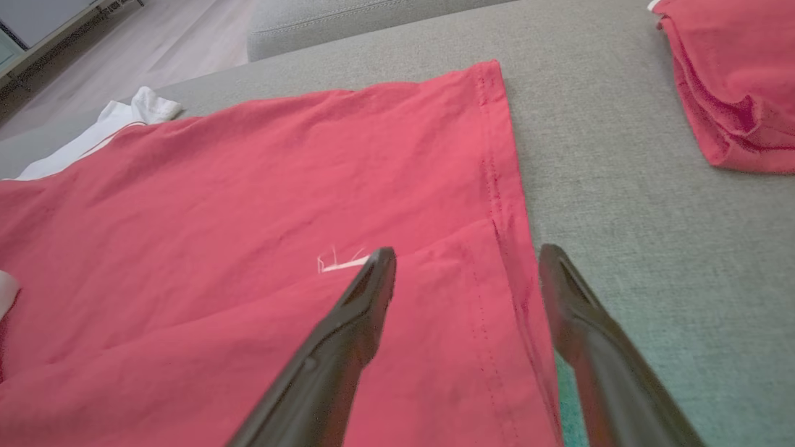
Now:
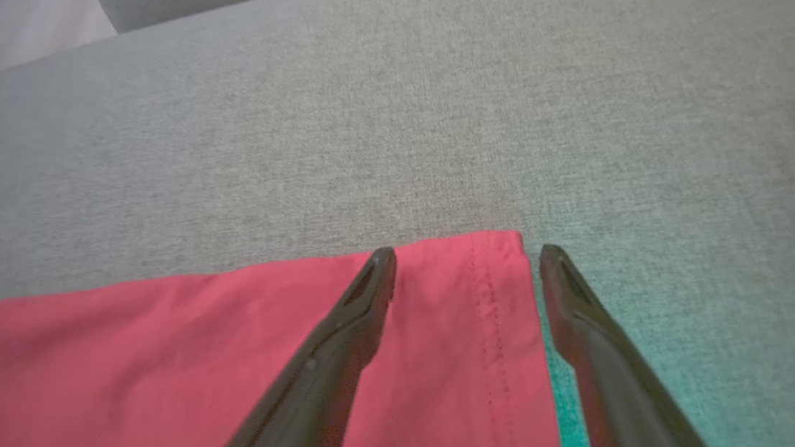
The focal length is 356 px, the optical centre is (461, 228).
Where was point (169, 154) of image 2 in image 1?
[324, 72]
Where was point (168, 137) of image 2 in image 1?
[323, 67]
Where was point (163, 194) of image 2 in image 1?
[321, 83]
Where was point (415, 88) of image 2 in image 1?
[451, 39]
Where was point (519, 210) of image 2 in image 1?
[500, 68]
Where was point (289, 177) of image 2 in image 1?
[387, 70]
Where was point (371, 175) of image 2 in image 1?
[428, 65]
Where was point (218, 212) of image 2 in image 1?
[350, 84]
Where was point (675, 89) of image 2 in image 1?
[584, 26]
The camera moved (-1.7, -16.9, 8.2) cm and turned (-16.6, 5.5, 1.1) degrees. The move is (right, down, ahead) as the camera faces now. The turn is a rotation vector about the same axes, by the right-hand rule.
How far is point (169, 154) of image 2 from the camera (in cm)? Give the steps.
Match in image 1: (324, 72)
Lens distortion: small
With the camera's turn undone = (324, 72) rotated by (16.6, -5.5, -1.1) degrees = (244, -82)
Parallax in y = -82 - 154 = -236 px
Pixels from centre = -82 - 228 = -310 px
Depth = (focal length * move down - pixels from centre * move ahead) / parallax = (356 * (-16.9) - (-310) * 8.2) / (-236) = (-6016.4 - (-2542)) / (-236) = -3474.4 / (-236) = 14.7 cm
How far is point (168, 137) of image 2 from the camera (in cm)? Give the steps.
Match in image 1: (323, 67)
Lens distortion: small
With the camera's turn undone = (323, 67) rotated by (16.6, -5.5, -1.1) degrees = (242, -90)
Parallax in y = -90 - 137 = -227 px
Pixels from centre = -90 - 228 = -318 px
Depth = (focal length * move down - pixels from centre * move ahead) / parallax = (356 * (-16.9) - (-318) * 8.2) / (-227) = (-6016.4 - (-2607.6)) / (-227) = -3408.8 / (-227) = 15.0 cm
